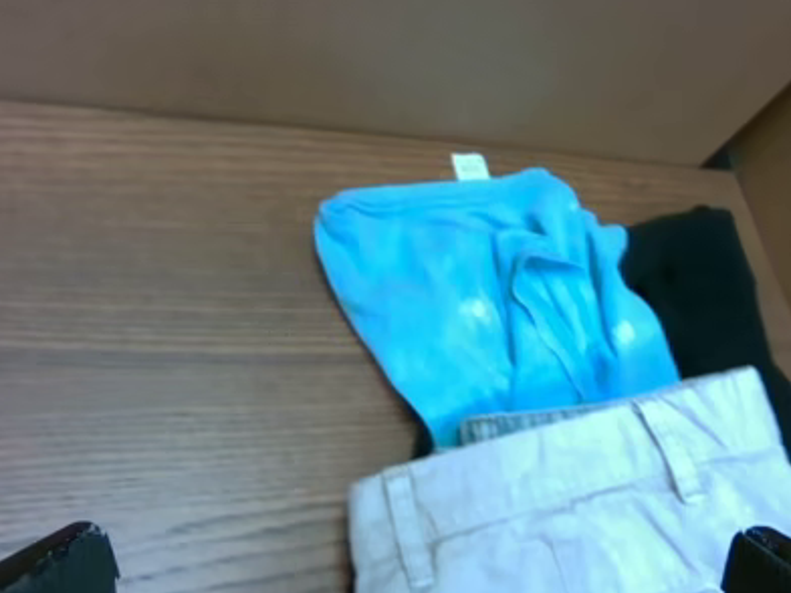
<question>What distance is the small white label from the robot's fingertips? Measure in inches.</question>
<answer>16.5 in.</answer>
<question>How far would the fingers have to move in a straight line to touch the black garment at pixel x=687, y=271? Measure in inches.</question>
<answer>15.7 in.</answer>
